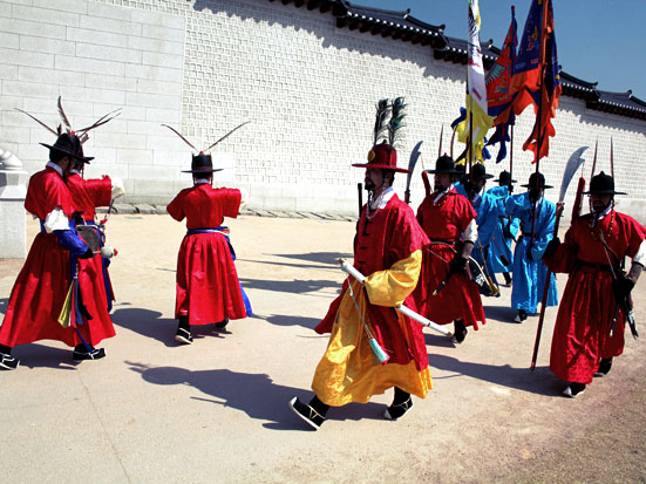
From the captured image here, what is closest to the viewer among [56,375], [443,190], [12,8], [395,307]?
[395,307]

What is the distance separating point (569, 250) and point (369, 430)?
232 cm

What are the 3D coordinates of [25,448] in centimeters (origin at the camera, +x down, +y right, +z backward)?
(113, -163, -297)

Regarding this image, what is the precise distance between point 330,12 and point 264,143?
4.27m

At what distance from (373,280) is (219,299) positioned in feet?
7.20

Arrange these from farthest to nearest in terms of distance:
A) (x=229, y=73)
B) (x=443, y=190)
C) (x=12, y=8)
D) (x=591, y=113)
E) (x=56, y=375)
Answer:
1. (x=591, y=113)
2. (x=229, y=73)
3. (x=12, y=8)
4. (x=443, y=190)
5. (x=56, y=375)

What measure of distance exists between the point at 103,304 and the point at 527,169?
1957cm

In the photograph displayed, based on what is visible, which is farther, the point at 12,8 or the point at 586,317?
the point at 12,8

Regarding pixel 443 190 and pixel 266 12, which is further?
pixel 266 12

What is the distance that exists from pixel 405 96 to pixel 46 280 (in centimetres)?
1495

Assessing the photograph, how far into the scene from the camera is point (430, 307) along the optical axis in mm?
5349

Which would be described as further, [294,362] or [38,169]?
[38,169]

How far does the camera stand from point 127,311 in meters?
5.73

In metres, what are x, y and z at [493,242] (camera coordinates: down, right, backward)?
(0.00, 2.46, -7.95)

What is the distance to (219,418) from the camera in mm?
3467

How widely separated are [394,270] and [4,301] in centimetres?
446

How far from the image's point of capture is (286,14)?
14981mm

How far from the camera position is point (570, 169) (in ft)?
15.1

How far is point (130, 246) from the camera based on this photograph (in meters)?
8.84

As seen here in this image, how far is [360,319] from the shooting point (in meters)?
3.49

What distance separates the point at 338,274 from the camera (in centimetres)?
833

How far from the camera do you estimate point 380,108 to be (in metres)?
14.9

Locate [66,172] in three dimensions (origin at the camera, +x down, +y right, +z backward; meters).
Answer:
(-0.54, -1.99, -4.21)
